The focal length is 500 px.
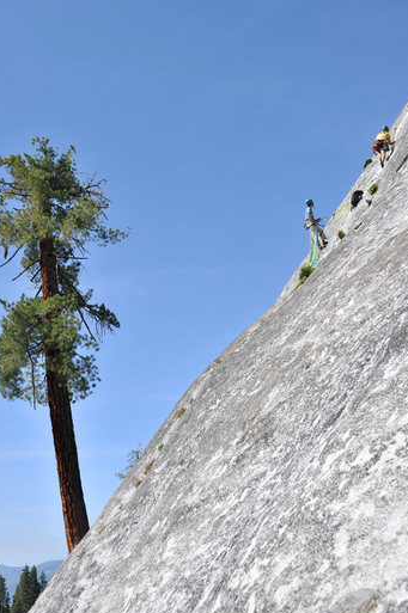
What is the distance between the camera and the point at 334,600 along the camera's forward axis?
10.1 feet

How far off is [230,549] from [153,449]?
5.80 m

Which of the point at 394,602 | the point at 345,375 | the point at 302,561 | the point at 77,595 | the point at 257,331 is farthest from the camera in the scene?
the point at 257,331

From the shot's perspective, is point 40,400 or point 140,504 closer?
point 140,504

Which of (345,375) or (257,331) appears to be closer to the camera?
(345,375)

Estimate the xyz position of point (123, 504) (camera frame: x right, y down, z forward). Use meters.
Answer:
(-1.50, 3.70, 9.26)

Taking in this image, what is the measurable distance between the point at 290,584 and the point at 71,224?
1456 centimetres

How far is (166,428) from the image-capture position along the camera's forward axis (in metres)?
10.6

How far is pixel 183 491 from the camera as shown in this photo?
22.8ft

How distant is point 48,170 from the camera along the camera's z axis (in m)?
17.5

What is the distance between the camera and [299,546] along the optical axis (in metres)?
3.74

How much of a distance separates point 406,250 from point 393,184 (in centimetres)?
482

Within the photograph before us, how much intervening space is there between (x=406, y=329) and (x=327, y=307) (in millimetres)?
2827

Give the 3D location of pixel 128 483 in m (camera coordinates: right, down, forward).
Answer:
(-1.56, 3.66, 10.26)

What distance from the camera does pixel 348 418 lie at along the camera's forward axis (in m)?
4.74

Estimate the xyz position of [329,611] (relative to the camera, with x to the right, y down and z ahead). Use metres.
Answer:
(0.76, 1.85, 3.04)

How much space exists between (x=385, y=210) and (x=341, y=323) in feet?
13.0

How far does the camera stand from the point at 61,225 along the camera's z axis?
16697 millimetres

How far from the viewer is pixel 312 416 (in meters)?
5.57

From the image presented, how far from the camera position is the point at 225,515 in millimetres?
5446

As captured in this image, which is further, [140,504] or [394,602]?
[140,504]

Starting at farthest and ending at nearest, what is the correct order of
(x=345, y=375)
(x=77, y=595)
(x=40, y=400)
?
(x=40, y=400) → (x=77, y=595) → (x=345, y=375)

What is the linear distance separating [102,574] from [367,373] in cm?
505
